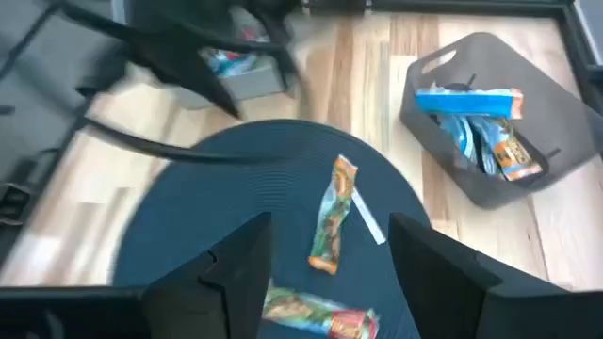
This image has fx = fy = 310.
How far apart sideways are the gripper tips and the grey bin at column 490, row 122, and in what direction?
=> Right: 22.1 cm.
